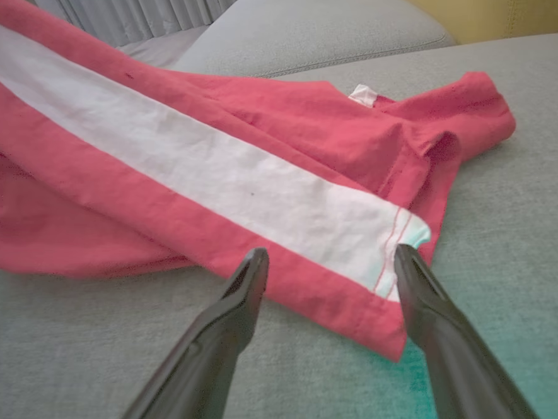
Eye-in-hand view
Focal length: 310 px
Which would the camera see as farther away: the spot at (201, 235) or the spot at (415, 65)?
the spot at (415, 65)

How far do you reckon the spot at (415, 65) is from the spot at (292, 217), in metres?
0.248 metres

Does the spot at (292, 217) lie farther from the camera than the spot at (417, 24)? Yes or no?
no

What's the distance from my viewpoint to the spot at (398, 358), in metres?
0.100 metres

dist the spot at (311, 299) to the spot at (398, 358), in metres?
0.038 metres

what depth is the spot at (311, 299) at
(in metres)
0.117 metres

